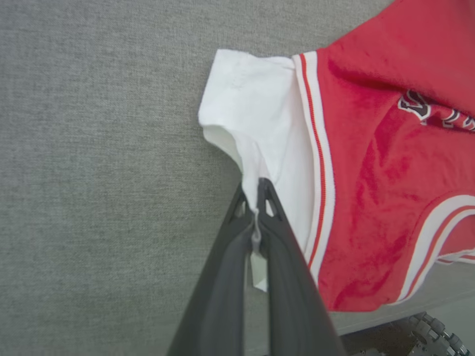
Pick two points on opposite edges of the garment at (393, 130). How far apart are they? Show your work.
True size ≈ 17.5 cm
Endpoints: (363, 23), (432, 266)
Size in the image = sqrt((432 - 363)^2 + (266 - 23)^2) = 253 px
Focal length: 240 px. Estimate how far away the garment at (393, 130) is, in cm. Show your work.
Depth = focal length * true size / size in the image = 240 * 17.5 / 253 = 16.6 cm
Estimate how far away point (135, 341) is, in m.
0.128
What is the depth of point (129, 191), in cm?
12.6
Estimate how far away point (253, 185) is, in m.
0.094
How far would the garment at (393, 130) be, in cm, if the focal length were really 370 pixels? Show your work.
Depth = focal length * true size / size in the image = 370 * 17.5 / 253 = 25.6 cm
